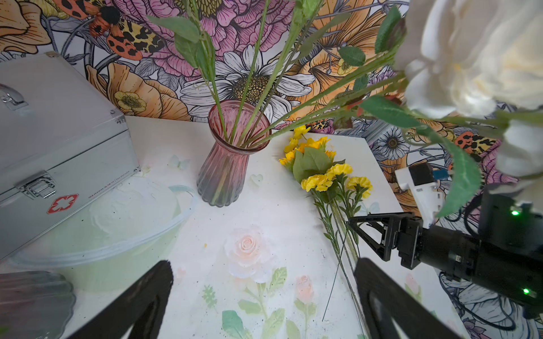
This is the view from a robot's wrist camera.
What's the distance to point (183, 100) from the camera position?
47.3 cm
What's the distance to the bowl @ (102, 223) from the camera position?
34.5 cm
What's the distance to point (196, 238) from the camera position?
38.8 cm
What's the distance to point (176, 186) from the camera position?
42.5 cm
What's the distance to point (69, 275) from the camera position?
29.7 cm
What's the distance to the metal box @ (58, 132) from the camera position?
24.7 cm
